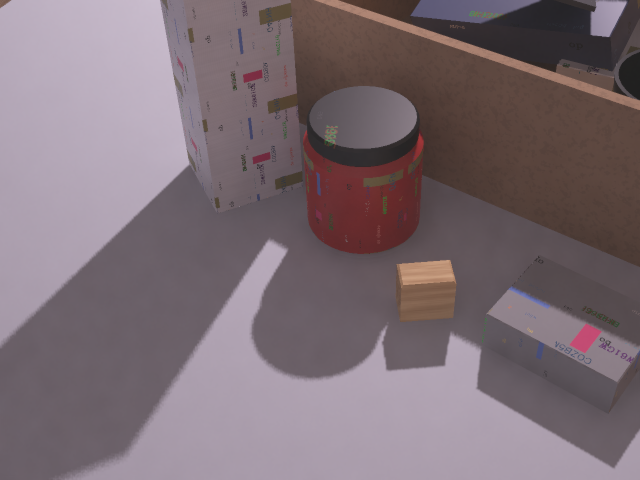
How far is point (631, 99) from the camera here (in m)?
0.543

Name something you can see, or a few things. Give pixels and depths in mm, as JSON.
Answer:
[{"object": "jar", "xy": [363, 169], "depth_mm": 569}]

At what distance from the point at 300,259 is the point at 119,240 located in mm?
136

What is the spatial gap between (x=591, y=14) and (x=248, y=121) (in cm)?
30.3

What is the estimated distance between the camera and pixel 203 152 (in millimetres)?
636

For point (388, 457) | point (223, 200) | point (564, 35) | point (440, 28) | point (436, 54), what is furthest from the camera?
point (440, 28)

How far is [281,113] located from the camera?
24.70 inches

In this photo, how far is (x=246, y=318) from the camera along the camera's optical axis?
0.584 m

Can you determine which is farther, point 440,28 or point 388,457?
point 440,28

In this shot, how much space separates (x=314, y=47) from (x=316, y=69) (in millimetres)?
19

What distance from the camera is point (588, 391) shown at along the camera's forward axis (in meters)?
0.517

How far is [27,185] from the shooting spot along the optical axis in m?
0.696

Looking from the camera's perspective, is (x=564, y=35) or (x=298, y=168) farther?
(x=564, y=35)

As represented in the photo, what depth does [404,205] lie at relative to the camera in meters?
0.599

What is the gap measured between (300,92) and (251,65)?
0.132m

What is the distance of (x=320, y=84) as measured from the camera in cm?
70.0

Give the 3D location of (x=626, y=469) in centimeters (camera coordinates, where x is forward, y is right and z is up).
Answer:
(49.1, 17.1, -12.8)

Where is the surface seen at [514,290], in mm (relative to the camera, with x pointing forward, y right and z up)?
(553, 122, -32)
